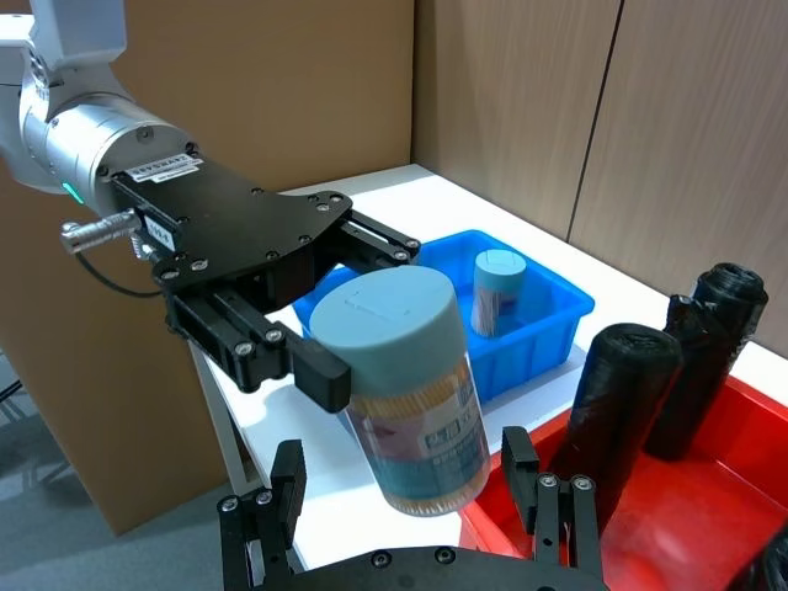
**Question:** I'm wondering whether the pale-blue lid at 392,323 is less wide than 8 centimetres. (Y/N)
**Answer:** Y

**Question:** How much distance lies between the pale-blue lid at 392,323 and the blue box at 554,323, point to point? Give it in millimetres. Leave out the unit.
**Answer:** 311

